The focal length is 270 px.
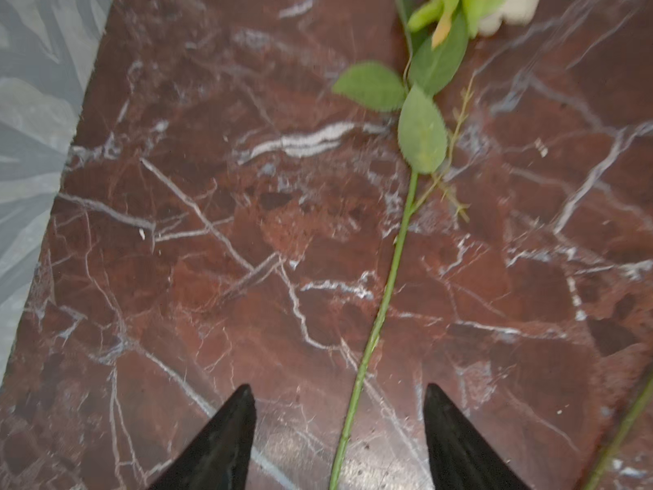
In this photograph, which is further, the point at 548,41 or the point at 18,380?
the point at 18,380

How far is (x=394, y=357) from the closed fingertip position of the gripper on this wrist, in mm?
119

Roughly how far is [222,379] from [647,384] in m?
0.297

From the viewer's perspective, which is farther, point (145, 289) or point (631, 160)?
point (145, 289)

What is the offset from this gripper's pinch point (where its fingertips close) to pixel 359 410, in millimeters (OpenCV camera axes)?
(21, 64, 108)

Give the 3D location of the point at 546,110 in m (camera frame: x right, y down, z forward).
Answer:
(0.162, -0.092, 0.194)

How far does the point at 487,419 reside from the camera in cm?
18.6

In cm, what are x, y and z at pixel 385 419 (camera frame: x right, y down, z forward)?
(4.3, 11.8, 19.8)

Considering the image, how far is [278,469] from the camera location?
20.9 cm

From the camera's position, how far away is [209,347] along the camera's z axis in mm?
227

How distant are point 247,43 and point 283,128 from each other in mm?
82

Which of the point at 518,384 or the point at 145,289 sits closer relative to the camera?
the point at 518,384

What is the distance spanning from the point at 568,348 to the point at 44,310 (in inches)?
16.84

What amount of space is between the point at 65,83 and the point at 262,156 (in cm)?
25.7

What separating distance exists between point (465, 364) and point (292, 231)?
15.8 cm

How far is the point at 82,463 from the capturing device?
240mm

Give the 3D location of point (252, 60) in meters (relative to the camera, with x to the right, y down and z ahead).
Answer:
(-0.063, -0.149, 0.239)

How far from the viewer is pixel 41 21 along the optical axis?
0.912 feet

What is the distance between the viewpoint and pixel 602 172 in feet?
0.604

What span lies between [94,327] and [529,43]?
16.32 inches

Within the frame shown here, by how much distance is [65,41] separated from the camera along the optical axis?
0.299m

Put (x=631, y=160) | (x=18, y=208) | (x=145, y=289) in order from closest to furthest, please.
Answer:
1. (x=631, y=160)
2. (x=145, y=289)
3. (x=18, y=208)

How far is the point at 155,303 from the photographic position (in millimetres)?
239

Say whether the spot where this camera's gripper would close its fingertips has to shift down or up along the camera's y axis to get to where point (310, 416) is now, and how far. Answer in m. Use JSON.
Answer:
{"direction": "down", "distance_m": 0.071}

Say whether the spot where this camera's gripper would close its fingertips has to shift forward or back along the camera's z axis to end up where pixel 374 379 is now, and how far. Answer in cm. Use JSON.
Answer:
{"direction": "forward", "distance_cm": 10.7}

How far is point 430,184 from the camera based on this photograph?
8.06 inches

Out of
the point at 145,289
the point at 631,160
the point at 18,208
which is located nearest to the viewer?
the point at 631,160
